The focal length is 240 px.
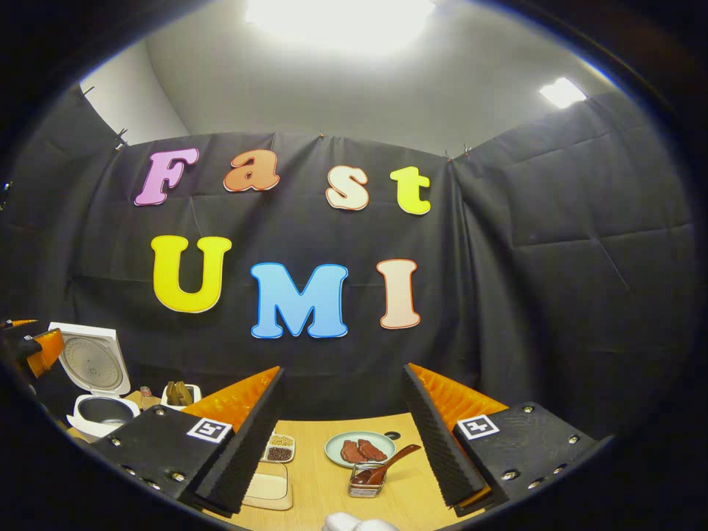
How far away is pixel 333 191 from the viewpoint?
90.9 centimetres

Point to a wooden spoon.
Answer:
[389, 462]

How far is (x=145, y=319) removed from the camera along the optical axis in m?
0.595

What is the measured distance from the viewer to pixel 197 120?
1374 millimetres

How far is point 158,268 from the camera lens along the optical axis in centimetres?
64.2

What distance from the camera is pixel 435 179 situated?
44.26 inches

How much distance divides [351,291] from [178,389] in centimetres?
68.9

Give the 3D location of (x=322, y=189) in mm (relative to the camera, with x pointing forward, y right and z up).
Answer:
(902, -123, 344)

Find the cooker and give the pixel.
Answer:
(99, 410)

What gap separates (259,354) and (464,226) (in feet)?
3.554

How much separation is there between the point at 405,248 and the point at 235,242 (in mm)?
656

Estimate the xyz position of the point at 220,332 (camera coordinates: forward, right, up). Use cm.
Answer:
(68.6, -45.3, -26.0)

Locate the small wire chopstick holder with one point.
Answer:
(364, 481)

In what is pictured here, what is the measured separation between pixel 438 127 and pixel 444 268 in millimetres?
1468

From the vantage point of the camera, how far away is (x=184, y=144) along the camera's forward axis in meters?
0.753

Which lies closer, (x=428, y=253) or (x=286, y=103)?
(x=428, y=253)

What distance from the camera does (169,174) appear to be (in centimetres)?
70.9

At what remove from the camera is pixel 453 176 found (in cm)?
116.8

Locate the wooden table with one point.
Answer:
(326, 487)

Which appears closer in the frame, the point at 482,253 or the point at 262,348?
the point at 262,348

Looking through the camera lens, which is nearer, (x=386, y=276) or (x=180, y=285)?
(x=180, y=285)
